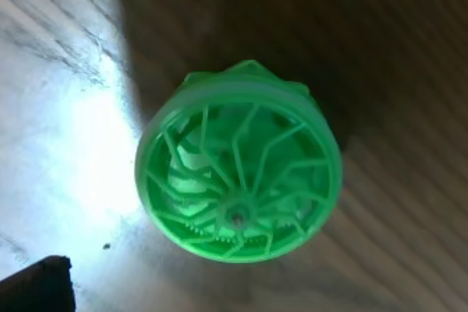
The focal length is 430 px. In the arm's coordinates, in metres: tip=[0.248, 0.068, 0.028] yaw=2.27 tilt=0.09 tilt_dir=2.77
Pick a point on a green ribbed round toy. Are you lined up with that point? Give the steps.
Green ribbed round toy: at (240, 163)
Spot straight below the gripper: (263, 234)
Error right in the picture ≈ -0.005 m
Error up in the picture ≈ 0.022 m
Picture right, in the arm's axes = (cos(yaw), sin(yaw)) = (cos(2.27), sin(2.27)) = (-0.644, 0.765)
Picture up, in the arm's axes = (-sin(yaw), cos(yaw)) = (-0.765, -0.644)
Move = error right × picture right + error up × picture up = -0.005 × (-0.644, 0.765) + 0.022 × (-0.765, -0.644) = (-0.014, -0.018) m
Goal = tip + move = (0.248, 0.068) + (-0.014, -0.018) = (0.234, 0.050) m
Length of the move = √((-0.014)² + (-0.018)²) = 0.023 m
Lined up (within 0.02 m)? 0.023 ≥ 0.02, so no
